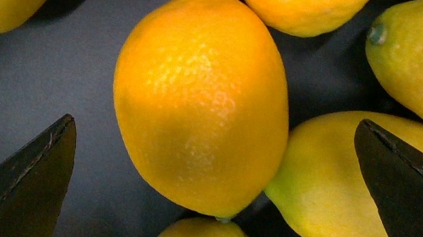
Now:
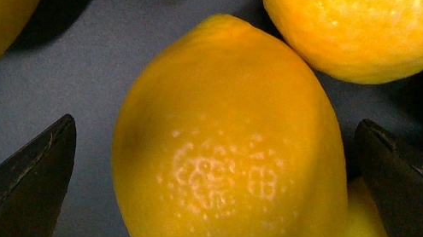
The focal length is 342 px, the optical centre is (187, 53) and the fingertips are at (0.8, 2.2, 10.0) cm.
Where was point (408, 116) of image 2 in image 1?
[349, 78]
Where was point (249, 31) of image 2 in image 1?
out of view
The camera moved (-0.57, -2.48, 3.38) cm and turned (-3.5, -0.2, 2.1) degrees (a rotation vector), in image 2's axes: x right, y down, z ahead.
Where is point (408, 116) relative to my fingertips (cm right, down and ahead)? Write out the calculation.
Match in image 1: (349, 78)
Lens distortion: small
With the camera's turn undone = (349, 78) rotated by (3.5, 0.2, -2.1) degrees = (351, 51)
Shift in y = 51 − 116 = -65 px
Pixels from centre = 51 − 53 = -2 px
Depth = (focal length × move down − pixels from centre × move ahead) ÷ shift = (342 × (-2.48) − (-2) × 3.38) ÷ (-65) = (-848.16 − (-6.76)) ÷ (-65) = -841.4 ÷ (-65) = 12.9 cm
Right of the camera ≈ 8.5 cm
Down from the camera ≈ 2.4 cm
Offset = (right, down, depth) − fingertips = (8.5, 2.4, 12.9) − (0.8, 2.2, 10.0) = (7.7, 0.2, 2.9) cm
Would closing now pinch that exact spot? no
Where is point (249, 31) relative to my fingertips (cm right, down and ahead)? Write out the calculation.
Match in image 1: out of view, so can't triangulate
Depth ≈ 9.0 cm
Right of the camera = (x − centre x) × depth ÷ focal length = (249 − 187) × 9.0 ÷ 342 = 1.6 cm
Down from the camera = (y − centre y) × depth ÷ focal length = (31 − 53) × 9.0 ÷ 342 = -0.6 cm
Offset = (right, down, depth) − fingertips = (1.6, -0.6, 9.0) − (0.8, 2.2, 10.0) = (0.8, -2.8, -1.0) cm
Would closing now pinch that exact spot? no
